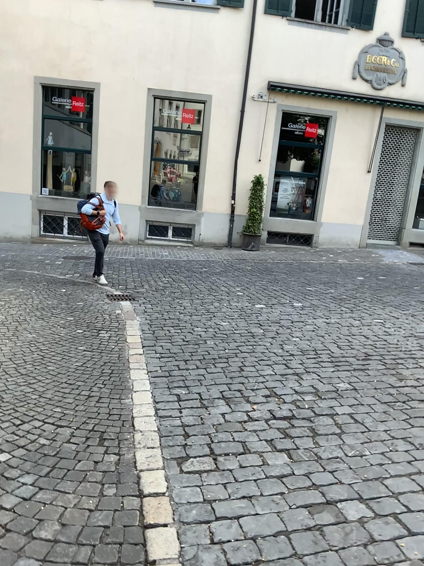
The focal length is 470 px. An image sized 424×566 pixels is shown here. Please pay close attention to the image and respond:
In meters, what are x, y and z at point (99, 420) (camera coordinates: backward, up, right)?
(-2.97, -0.87, -0.72)

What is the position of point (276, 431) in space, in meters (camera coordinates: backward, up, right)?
(-2.93, -0.93, 0.39)

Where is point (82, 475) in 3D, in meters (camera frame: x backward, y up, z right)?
(-2.34, -0.97, -0.65)

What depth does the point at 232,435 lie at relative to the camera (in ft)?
9.34

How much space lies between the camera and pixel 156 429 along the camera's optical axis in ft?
9.49

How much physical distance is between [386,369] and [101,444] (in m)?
2.57

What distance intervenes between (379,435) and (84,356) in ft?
8.32

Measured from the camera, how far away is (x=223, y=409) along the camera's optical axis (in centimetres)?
322

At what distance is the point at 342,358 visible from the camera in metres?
4.35

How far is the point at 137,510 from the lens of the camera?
6.88ft

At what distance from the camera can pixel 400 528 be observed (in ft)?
6.66

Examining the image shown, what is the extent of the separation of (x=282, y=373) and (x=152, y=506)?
6.61 feet

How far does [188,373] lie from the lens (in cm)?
386

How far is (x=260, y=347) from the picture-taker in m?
4.61

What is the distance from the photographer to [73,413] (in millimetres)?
3025

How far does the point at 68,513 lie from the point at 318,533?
1.08 metres

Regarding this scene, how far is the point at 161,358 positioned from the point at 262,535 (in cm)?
238
